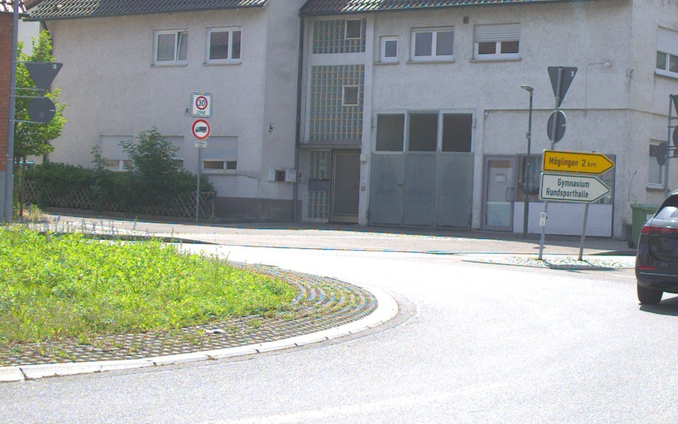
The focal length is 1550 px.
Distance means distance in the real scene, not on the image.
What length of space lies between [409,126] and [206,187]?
6.34 meters

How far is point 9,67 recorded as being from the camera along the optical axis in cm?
3429

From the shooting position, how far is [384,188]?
1756 inches

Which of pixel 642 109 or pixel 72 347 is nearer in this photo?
pixel 72 347

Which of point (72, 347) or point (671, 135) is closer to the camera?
point (72, 347)

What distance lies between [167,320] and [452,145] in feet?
103

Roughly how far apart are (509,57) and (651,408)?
3278cm

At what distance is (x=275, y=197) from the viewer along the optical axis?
44.6 metres

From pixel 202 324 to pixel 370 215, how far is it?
32284 mm

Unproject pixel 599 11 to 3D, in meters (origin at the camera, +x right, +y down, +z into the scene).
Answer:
(6.85, -5.24, 40.53)

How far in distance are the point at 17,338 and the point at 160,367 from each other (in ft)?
3.93

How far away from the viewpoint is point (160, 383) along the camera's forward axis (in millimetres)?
10048

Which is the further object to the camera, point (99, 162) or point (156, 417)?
point (99, 162)

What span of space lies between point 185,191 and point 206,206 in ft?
2.96

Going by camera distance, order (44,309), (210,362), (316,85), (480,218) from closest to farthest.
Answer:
(210,362)
(44,309)
(480,218)
(316,85)

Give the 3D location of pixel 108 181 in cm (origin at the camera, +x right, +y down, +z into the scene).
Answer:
(-688, -89, 4611)

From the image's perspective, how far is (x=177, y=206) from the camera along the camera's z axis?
146 feet

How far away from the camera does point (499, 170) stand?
4238cm

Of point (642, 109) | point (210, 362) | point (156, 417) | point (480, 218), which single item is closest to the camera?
point (156, 417)

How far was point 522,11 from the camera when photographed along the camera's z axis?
4185 cm

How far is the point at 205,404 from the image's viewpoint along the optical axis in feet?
30.8

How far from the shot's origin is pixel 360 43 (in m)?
45.3

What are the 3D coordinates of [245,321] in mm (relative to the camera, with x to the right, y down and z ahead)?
(-785, 910, 13013)
